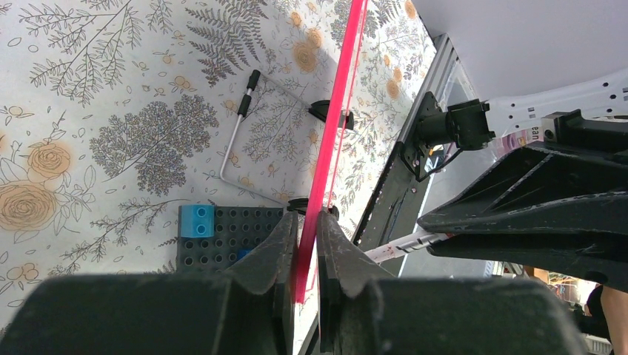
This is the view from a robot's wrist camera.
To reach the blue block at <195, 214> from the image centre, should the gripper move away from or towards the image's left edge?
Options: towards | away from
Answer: towards
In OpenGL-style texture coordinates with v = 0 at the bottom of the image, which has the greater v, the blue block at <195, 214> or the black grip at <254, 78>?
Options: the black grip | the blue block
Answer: the black grip
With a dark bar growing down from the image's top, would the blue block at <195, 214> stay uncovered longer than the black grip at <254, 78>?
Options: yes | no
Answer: yes
